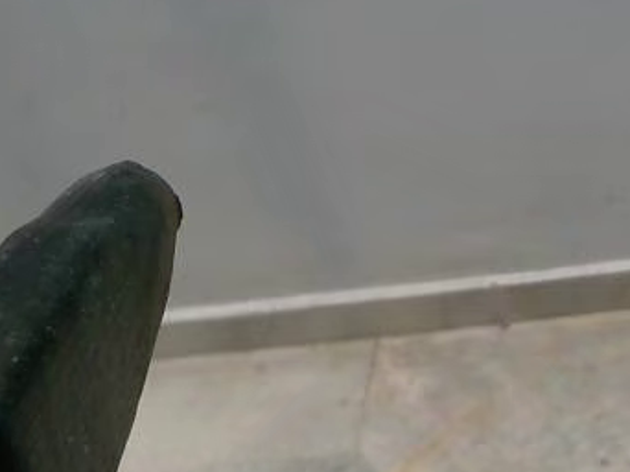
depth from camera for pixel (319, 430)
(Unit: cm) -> 94.0
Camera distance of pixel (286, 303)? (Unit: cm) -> 98.5
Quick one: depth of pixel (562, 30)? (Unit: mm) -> 731
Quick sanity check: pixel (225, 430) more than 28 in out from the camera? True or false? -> True
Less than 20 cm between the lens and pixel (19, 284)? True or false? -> True
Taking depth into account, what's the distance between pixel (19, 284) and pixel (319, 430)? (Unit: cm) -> 90.2
